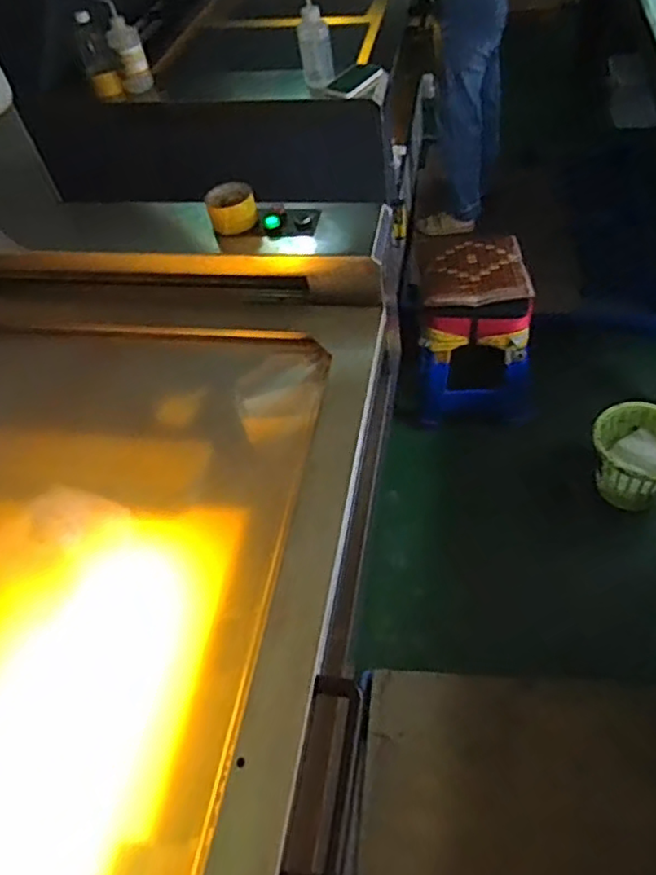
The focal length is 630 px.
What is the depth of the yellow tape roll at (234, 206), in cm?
116.7
